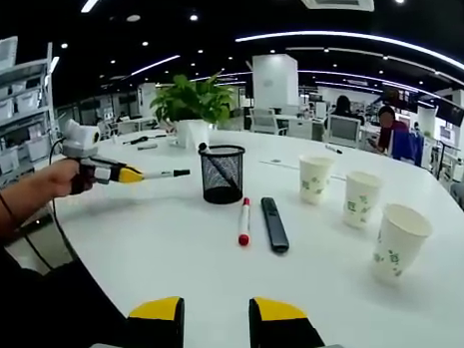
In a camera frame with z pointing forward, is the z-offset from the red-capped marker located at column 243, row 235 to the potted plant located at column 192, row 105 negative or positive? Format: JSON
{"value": "positive"}

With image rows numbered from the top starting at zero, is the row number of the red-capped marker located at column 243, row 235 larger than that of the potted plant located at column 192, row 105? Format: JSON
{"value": "yes"}

